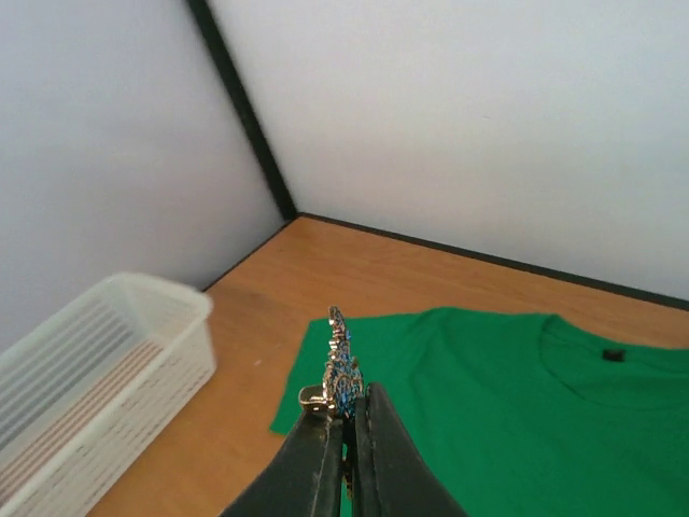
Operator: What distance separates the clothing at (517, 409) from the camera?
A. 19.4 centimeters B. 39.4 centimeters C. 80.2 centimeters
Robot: B
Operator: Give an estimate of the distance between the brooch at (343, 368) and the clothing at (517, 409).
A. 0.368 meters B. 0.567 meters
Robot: A
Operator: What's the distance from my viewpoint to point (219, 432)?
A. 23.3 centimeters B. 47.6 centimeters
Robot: B
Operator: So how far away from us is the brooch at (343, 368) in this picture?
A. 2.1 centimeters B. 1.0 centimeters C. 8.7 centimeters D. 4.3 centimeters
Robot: C
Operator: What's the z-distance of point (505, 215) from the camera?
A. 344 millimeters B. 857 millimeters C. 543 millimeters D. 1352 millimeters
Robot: C
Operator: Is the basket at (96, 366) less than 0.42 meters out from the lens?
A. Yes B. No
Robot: B
